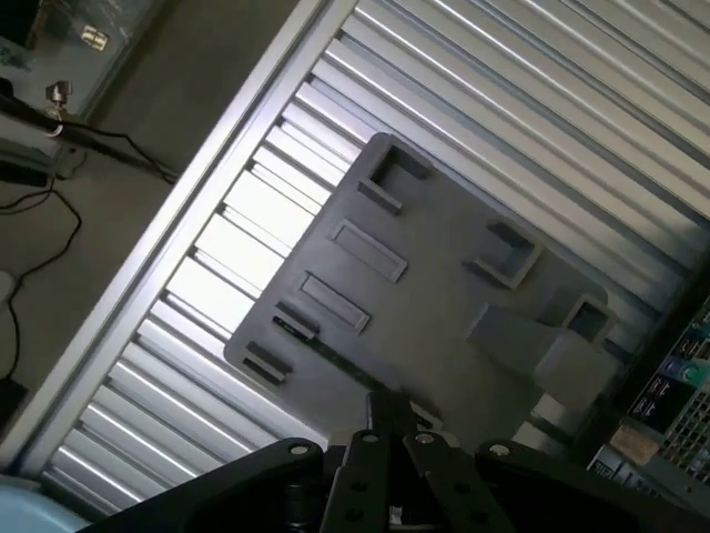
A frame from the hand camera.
Operator: Work out how far point (536, 252) is from point (376, 325).
Options: 3.2 cm | 12.2 cm | 6.2 cm
Robot: 12.2 cm
Operator: Work out how far point (507, 223) is from point (83, 253).
Options: 124.9 cm | 75.7 cm | 205.9 cm
Robot: 124.9 cm
Operator: Work out how far point (625, 503) is from point (301, 170).
Options: 49.4 cm | 29.5 cm
Robot: 29.5 cm
